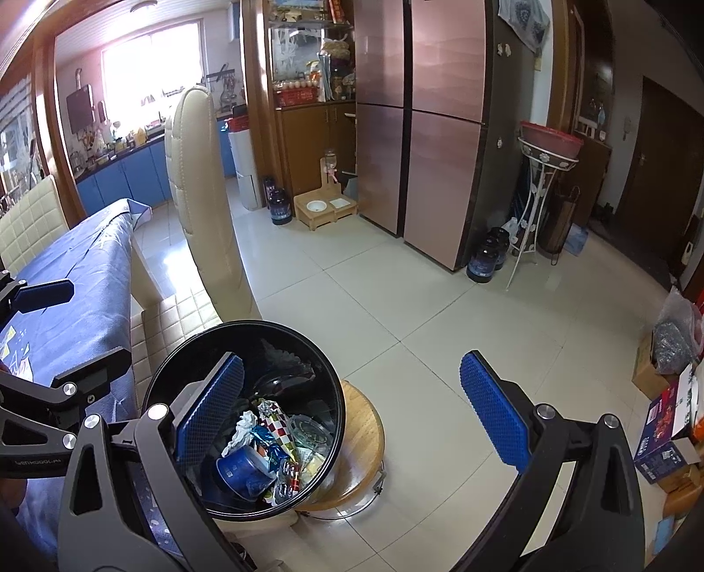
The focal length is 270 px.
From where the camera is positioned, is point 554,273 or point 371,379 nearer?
point 371,379

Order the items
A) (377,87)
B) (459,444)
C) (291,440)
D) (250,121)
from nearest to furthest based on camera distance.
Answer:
(291,440) → (459,444) → (377,87) → (250,121)

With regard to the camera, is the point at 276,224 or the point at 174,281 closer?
the point at 174,281

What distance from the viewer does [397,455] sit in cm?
74.1

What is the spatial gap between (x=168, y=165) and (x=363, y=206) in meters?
1.586

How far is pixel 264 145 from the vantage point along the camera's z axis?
1736 millimetres

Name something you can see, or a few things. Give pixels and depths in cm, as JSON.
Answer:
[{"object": "blue cup", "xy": [239, 473], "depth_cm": 27.7}, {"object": "round black trash bin", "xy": [290, 334], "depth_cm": 28.0}, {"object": "metal plant stand", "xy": [540, 184], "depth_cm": 100.1}, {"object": "wooden stool", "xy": [360, 434], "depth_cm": 44.3}, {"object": "pet feeder", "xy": [322, 207], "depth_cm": 178.9}]

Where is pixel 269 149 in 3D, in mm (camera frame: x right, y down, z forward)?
(-585, -952, 1712)

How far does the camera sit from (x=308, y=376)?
1.043 feet

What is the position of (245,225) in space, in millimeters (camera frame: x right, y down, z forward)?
(-770, -414, 1846)

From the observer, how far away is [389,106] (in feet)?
3.854

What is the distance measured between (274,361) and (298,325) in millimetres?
846

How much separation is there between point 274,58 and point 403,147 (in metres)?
1.125

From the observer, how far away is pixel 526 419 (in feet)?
0.202

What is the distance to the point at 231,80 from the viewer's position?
2503mm

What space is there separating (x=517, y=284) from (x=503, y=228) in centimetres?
32.5

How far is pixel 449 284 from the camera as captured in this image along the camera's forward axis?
133.3 centimetres

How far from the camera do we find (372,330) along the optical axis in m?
1.135
